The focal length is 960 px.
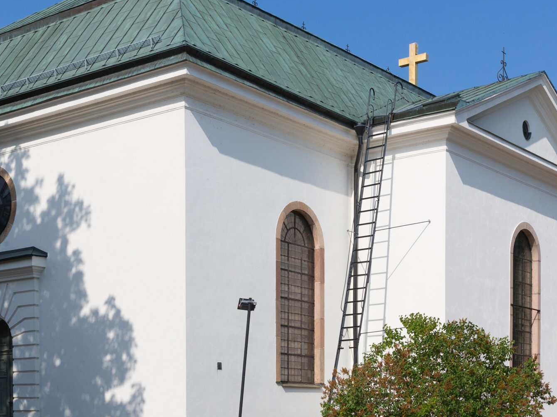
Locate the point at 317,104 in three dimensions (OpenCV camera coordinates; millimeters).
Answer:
(855, -2280, 21073)

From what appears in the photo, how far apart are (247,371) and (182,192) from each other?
151 inches

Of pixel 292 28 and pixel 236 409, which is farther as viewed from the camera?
pixel 292 28

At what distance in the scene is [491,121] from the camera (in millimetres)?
23528

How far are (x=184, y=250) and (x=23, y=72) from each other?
6.81 metres

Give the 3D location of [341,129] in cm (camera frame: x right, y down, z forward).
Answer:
(142, -179, 2171)

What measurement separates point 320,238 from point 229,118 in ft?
12.6

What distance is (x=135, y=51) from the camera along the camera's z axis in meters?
19.0

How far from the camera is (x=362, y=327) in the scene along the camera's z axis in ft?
70.7

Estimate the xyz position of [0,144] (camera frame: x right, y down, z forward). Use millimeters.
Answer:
(-6090, -1405, 20645)

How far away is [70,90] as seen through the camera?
19.1 m

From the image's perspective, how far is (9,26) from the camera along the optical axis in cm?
2461

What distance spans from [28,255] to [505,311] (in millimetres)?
11655

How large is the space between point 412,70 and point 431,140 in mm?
12346

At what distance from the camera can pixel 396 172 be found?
22059 millimetres

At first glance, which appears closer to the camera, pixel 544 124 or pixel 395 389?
pixel 395 389

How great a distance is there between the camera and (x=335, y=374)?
18.5 m

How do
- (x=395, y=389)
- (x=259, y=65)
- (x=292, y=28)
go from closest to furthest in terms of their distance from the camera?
(x=395, y=389) < (x=259, y=65) < (x=292, y=28)

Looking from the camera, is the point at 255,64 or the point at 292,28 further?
the point at 292,28

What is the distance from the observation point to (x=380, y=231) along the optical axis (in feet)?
72.1

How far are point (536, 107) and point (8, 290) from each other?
14465 millimetres

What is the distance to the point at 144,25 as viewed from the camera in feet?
65.3

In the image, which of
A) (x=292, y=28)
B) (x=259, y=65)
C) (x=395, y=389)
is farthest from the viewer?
(x=292, y=28)
